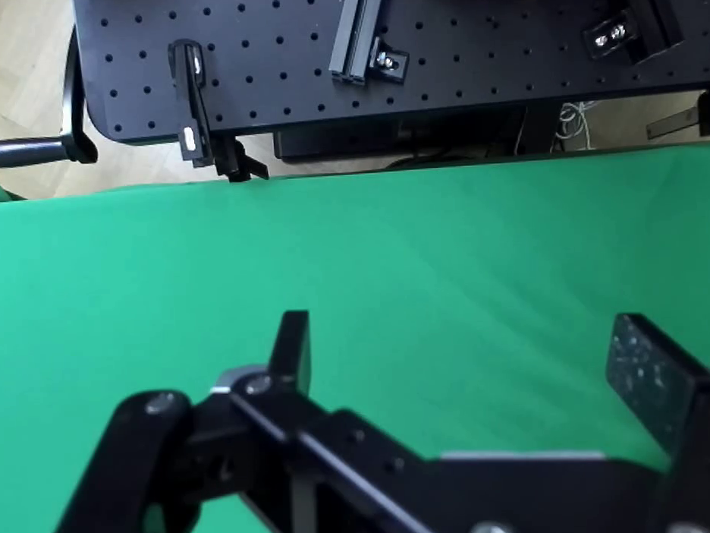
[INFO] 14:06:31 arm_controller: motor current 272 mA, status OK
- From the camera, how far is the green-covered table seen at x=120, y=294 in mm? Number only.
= 519
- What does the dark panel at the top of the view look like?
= A black board with rows of holes
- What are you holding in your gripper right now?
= Your gripper isn't holding anything; its jaws are open and empty.
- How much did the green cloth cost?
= Can't tell from the photo
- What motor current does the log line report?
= 272 mA
